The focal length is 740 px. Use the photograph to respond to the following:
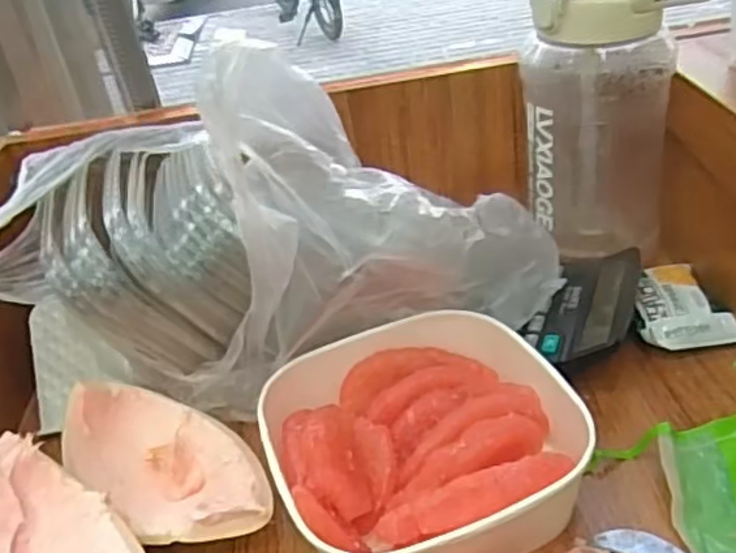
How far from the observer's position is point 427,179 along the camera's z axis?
631 millimetres

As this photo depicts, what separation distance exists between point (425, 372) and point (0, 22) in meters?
0.443

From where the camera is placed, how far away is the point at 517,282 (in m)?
0.488

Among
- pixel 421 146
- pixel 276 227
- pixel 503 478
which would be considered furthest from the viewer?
pixel 421 146

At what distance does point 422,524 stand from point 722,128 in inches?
12.40

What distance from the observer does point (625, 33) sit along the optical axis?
0.480 meters

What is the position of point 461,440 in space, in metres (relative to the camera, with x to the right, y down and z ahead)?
(0.051, 0.088, 0.399)

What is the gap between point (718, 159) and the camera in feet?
1.601

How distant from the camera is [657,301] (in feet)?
1.682

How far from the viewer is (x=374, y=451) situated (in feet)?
1.386

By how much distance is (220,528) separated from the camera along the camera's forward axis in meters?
0.384

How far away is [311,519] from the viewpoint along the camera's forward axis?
36.0 centimetres

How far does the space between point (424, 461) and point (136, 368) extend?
205 mm

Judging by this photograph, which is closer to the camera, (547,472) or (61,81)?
(547,472)

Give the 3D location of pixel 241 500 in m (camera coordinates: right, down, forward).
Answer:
(-0.065, 0.116, 0.387)

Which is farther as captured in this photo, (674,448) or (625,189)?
(625,189)

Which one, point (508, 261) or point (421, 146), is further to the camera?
point (421, 146)

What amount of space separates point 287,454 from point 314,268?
0.105 meters

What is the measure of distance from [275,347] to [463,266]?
0.126 metres

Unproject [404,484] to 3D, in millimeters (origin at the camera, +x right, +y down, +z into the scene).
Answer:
(20, 114, 408)

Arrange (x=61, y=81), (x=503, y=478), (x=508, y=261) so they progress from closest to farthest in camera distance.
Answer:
(x=503, y=478) → (x=508, y=261) → (x=61, y=81)

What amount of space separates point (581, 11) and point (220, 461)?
36.0cm

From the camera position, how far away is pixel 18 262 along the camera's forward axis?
0.508 m
